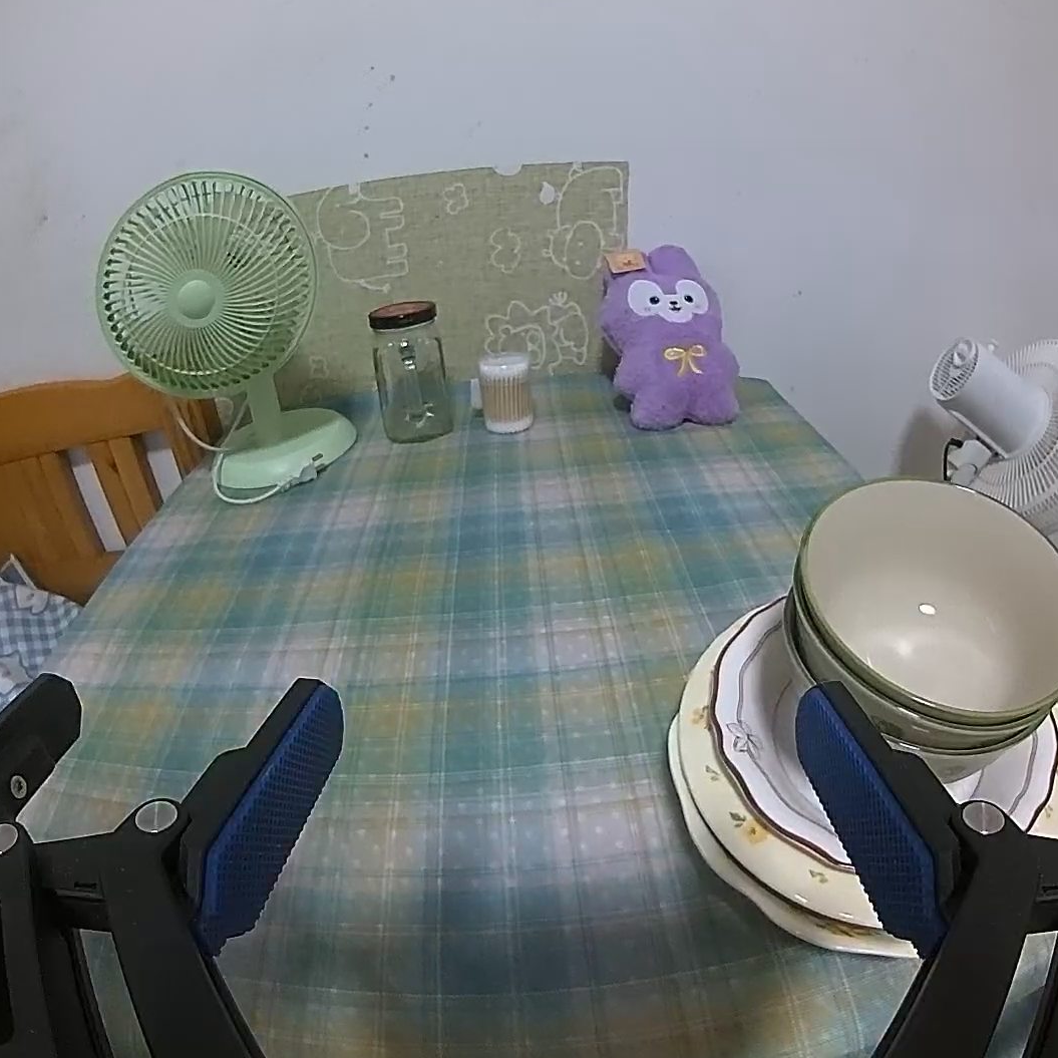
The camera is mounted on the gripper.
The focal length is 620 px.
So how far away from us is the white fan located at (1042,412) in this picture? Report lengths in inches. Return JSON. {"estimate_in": 23.8}
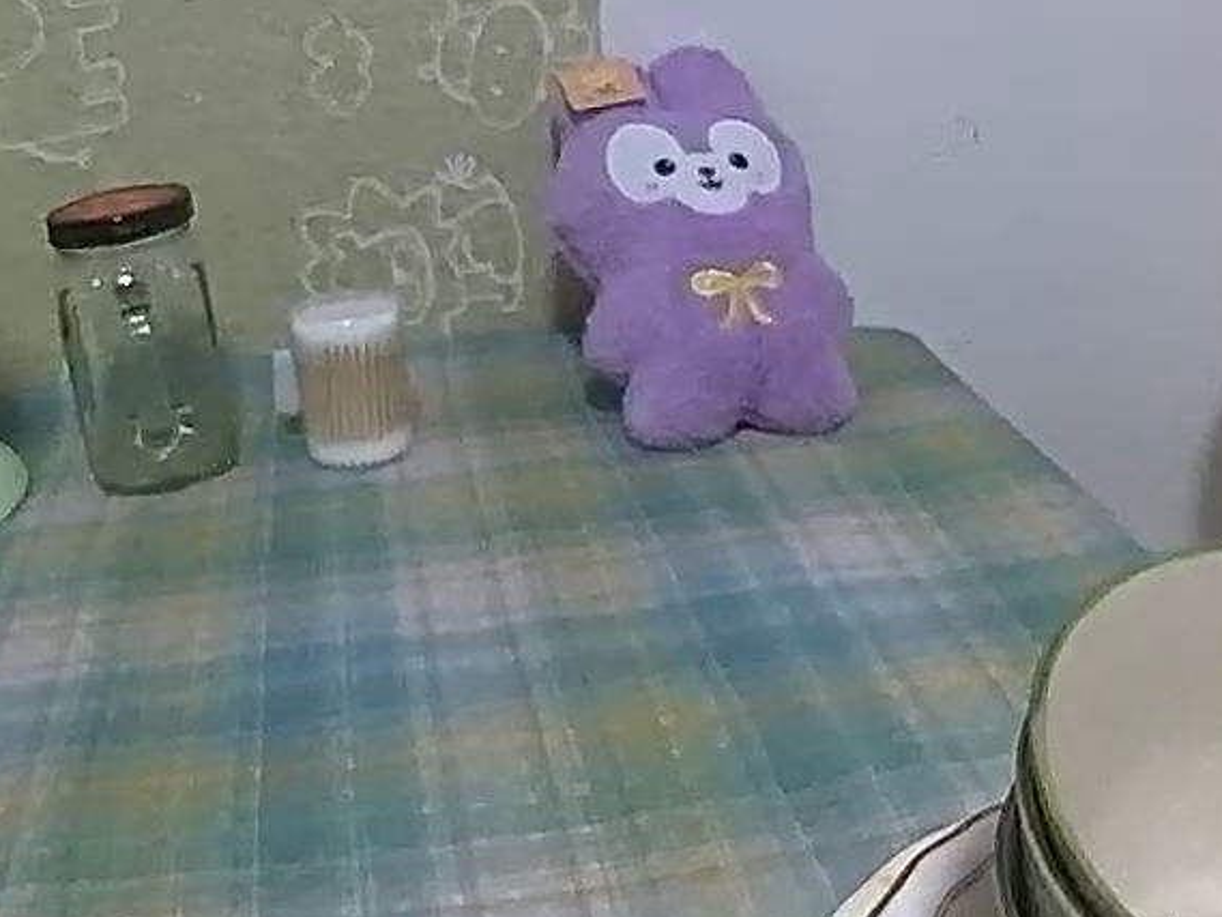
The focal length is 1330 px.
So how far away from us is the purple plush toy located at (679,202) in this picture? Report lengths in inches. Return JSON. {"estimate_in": 24.2}
